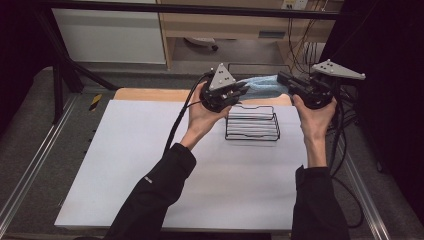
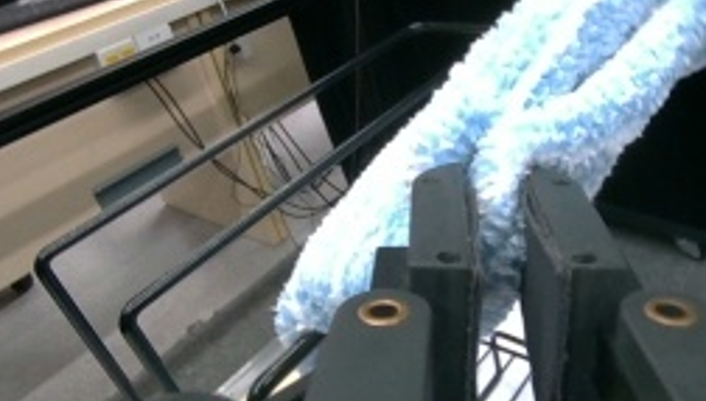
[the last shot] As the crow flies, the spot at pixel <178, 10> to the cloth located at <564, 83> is 1.40 metres.
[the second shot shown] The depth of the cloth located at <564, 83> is 0.12 metres.
